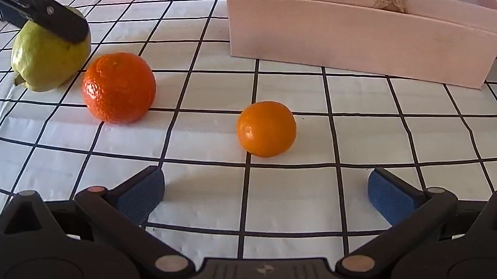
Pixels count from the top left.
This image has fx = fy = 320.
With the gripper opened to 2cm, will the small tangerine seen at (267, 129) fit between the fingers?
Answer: no
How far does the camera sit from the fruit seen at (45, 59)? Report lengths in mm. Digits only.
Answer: 176
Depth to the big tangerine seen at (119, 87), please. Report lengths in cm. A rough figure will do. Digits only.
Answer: 16
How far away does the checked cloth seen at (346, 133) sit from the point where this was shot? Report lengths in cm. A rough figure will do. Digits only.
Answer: 18
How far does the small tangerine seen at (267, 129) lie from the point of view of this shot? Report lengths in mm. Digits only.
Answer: 154
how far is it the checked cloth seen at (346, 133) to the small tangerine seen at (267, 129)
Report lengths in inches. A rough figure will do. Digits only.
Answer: 2
